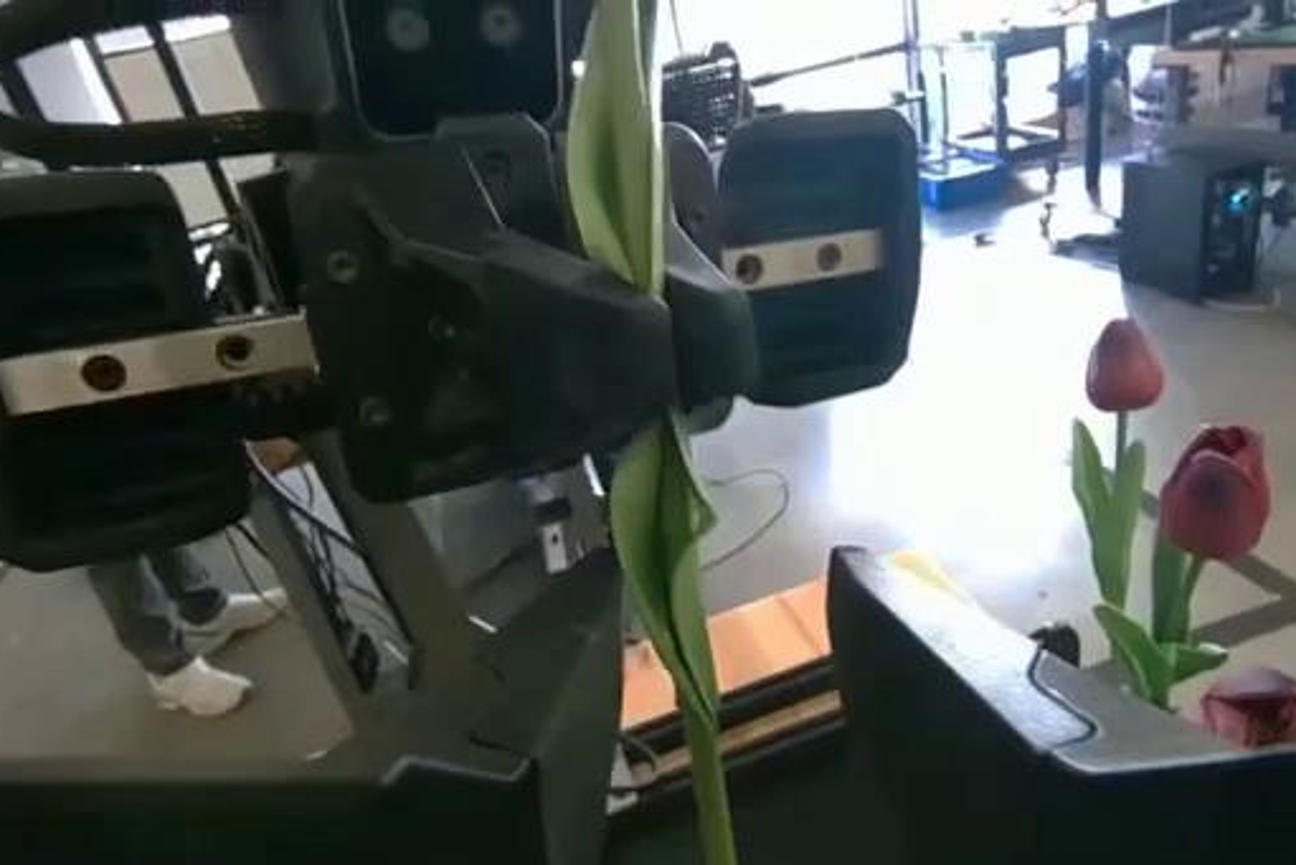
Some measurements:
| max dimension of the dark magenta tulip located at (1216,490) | 4.3 cm |
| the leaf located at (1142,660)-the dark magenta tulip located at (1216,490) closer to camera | the dark magenta tulip |
